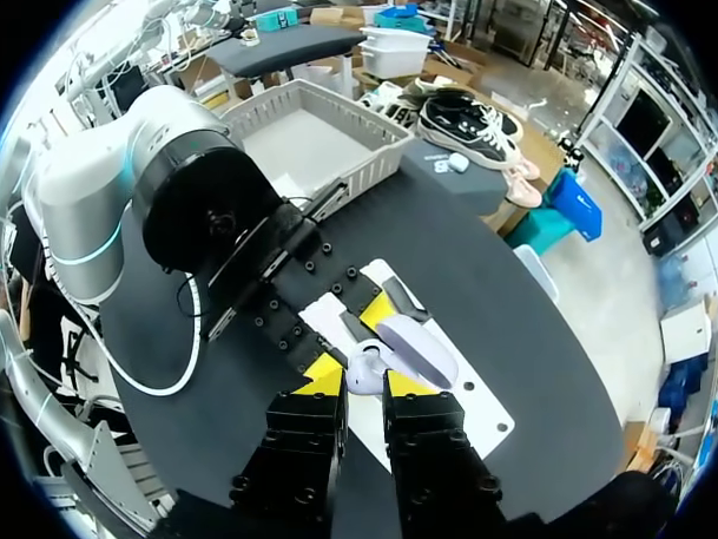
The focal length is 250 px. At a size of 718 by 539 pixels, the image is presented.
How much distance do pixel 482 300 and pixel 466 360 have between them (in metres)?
0.086

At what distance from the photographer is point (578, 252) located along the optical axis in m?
1.194

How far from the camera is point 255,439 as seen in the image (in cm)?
24.3

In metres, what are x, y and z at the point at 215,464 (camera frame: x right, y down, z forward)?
(-0.203, 0.267, 0.221)

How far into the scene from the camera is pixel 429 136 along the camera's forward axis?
1.902 ft

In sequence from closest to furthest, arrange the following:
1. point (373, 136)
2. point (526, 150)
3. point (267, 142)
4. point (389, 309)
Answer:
1. point (389, 309)
2. point (373, 136)
3. point (267, 142)
4. point (526, 150)

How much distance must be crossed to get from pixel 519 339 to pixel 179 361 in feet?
1.604

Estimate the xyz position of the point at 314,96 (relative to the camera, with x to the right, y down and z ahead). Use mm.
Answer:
(-97, -369, 429)

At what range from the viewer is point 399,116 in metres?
0.678

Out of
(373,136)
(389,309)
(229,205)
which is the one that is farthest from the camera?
(373,136)

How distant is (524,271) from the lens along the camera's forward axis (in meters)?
0.325

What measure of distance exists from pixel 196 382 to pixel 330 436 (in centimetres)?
31.3

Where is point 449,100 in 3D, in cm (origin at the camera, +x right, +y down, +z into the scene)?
(24.2, -46.2, 53.0)

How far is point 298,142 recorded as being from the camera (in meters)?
0.441

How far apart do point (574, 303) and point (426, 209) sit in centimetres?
140.5

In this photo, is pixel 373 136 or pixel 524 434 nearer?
pixel 524 434

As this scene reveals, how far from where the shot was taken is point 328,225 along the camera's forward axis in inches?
14.11

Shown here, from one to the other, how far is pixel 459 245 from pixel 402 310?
0.141 metres

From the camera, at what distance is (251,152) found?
0.438 metres

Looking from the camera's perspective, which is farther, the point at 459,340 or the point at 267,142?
the point at 267,142

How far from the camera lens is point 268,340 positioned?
0.961ft

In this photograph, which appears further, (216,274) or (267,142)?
(267,142)

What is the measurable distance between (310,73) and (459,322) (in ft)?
7.554
